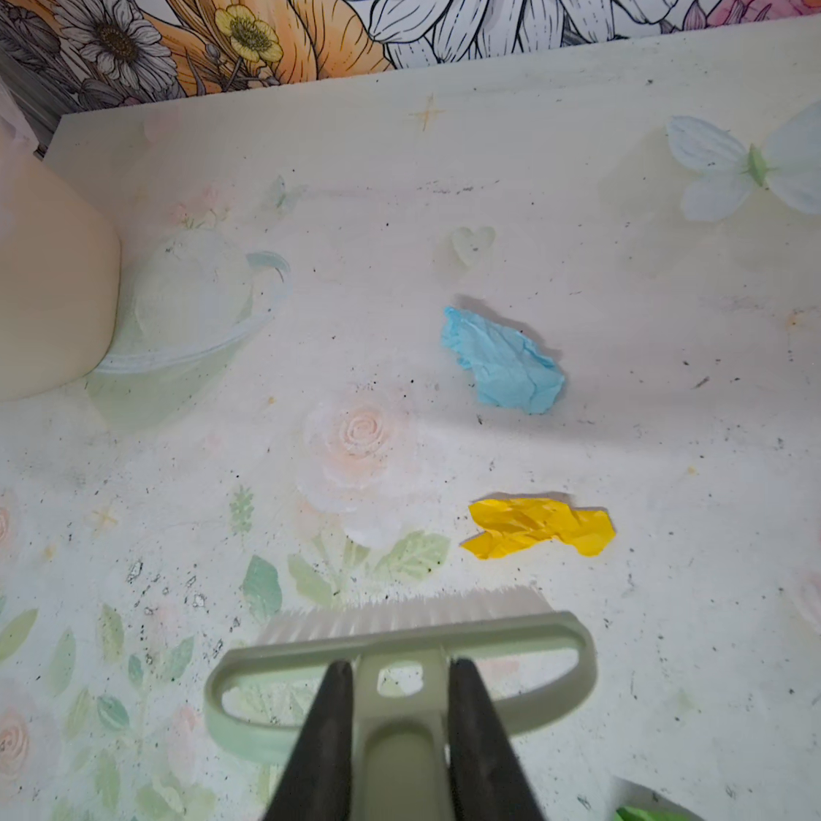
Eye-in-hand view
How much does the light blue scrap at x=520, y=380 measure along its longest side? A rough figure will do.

About 85 mm.

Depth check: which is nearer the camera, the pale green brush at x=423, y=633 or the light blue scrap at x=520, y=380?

That would be the pale green brush.

